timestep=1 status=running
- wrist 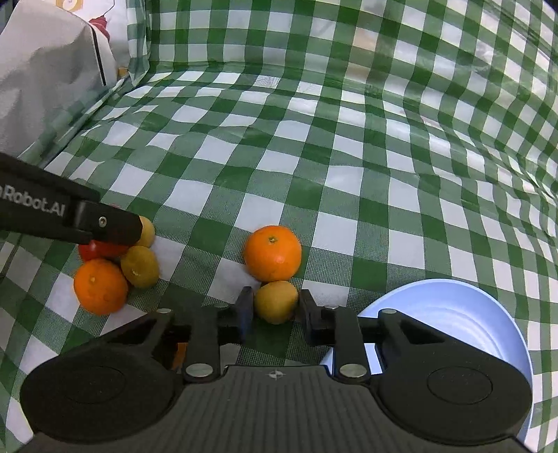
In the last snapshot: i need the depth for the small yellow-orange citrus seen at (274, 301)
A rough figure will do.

13 cm.

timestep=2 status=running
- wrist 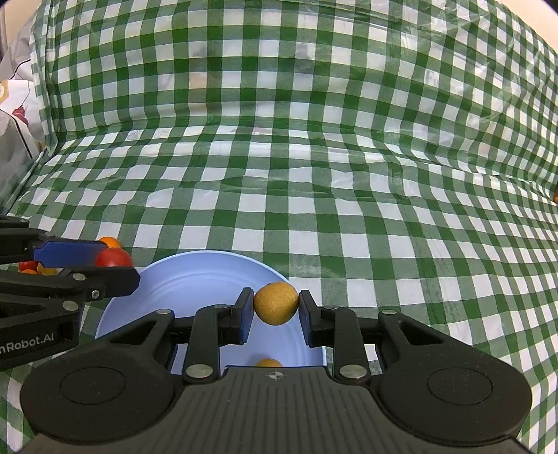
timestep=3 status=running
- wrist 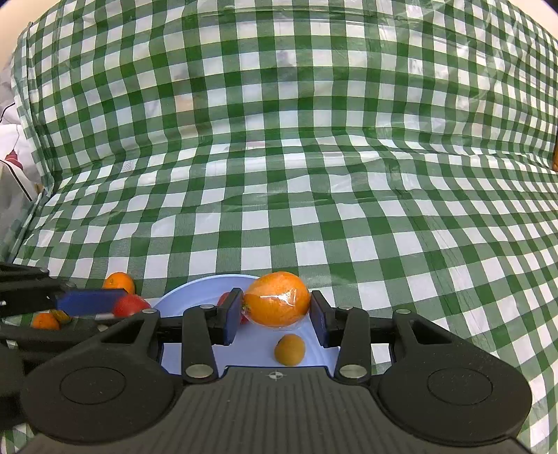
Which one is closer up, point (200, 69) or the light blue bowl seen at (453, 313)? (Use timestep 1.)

The light blue bowl seen at (453, 313).

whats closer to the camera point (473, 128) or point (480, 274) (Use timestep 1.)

Point (480, 274).

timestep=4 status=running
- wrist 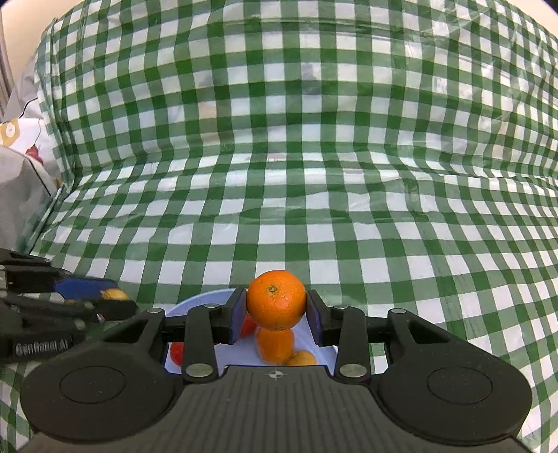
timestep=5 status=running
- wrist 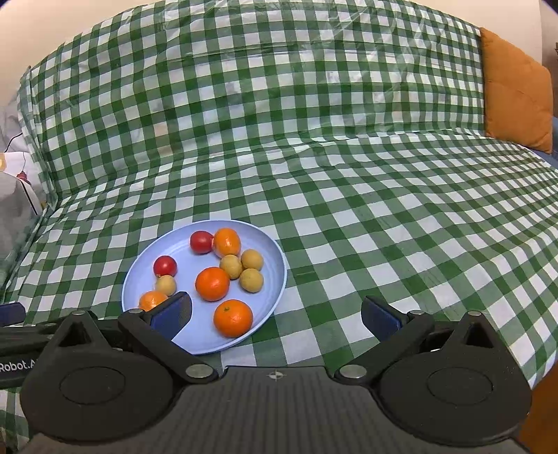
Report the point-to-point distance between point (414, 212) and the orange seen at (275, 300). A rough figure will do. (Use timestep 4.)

31 cm.

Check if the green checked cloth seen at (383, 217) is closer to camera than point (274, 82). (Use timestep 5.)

Yes.

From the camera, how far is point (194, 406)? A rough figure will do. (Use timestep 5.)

4 cm.

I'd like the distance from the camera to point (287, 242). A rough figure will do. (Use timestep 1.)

17 cm.

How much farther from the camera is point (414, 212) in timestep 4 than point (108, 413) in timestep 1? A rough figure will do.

32 cm.

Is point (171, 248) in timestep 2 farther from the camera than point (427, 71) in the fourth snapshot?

No.

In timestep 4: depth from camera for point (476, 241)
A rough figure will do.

31 cm.

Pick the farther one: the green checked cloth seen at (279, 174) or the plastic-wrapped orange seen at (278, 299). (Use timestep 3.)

The green checked cloth.

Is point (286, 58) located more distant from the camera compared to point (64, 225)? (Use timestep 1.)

Yes.

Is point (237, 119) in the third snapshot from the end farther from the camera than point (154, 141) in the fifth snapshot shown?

No.

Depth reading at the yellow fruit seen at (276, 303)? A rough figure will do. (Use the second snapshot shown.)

13 cm.

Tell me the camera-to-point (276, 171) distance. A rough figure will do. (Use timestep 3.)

39 cm.

